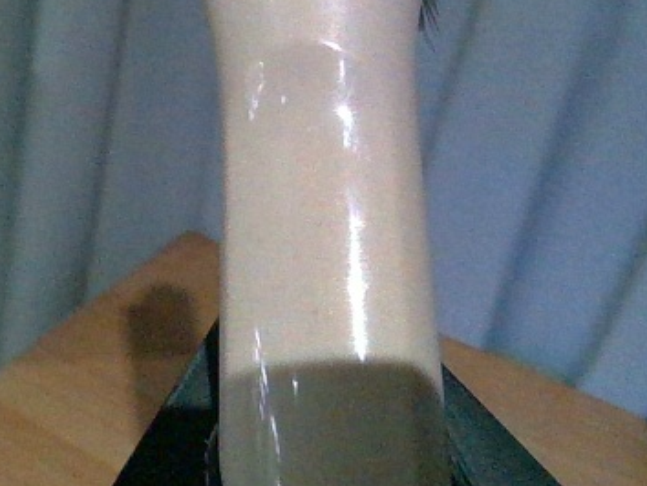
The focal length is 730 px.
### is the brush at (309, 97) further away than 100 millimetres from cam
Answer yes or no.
No

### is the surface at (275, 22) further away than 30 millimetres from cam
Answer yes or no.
Yes

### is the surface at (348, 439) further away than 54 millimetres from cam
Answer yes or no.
Yes

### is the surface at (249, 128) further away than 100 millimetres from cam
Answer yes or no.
No

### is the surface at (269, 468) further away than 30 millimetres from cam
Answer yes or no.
Yes

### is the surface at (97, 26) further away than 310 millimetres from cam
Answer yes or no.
Yes

